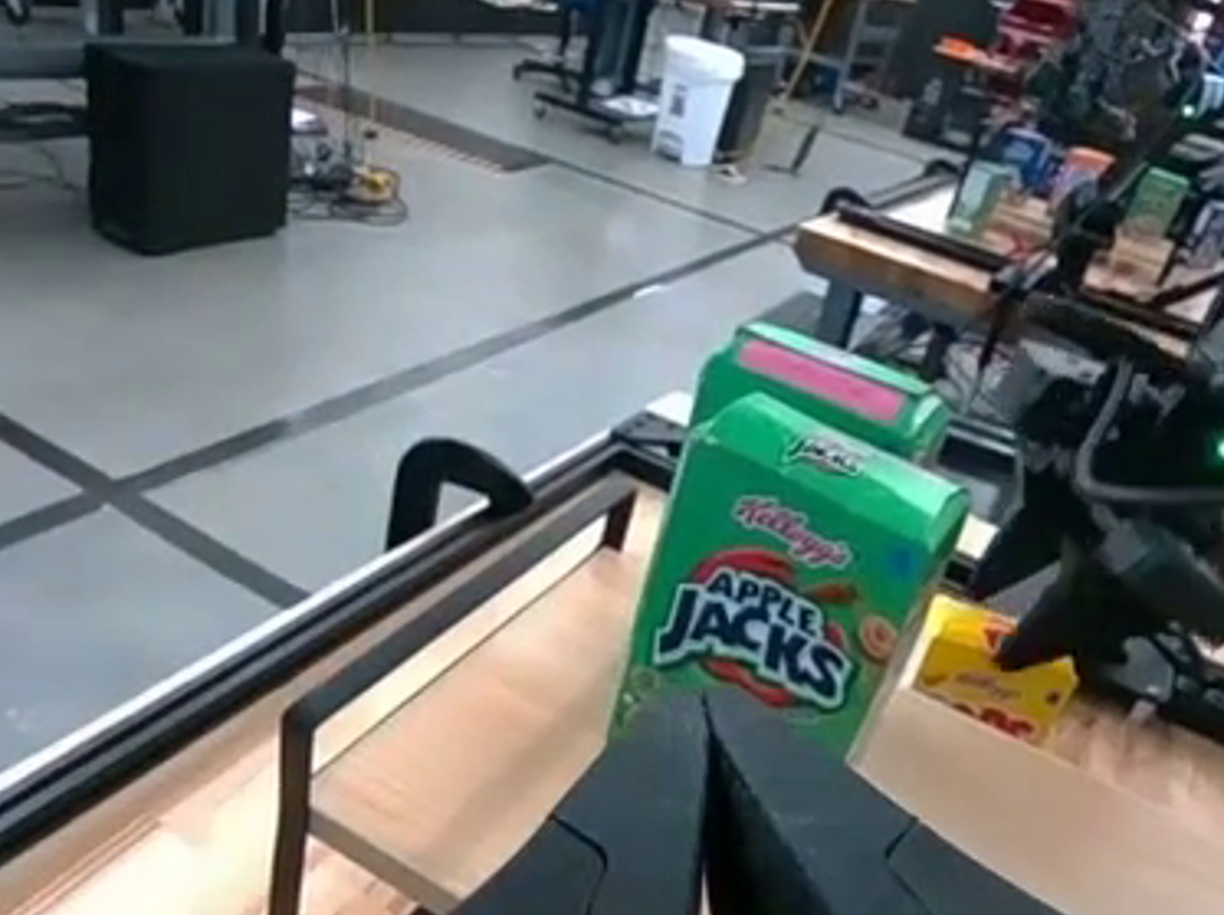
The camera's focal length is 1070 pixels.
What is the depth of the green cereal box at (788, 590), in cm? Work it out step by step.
Actual size: about 7.9 cm
Endpoints: (654, 550), (914, 629)
Apparent size = sqrt((914 - 654)^2 + (629 - 550)^2) = 272 px
Depth = focal length * actual size / apparent size = 1070 * 7.9 / 272 = 31.1 cm
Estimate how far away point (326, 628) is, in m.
0.602
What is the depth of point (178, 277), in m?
3.439
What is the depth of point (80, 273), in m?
3.294
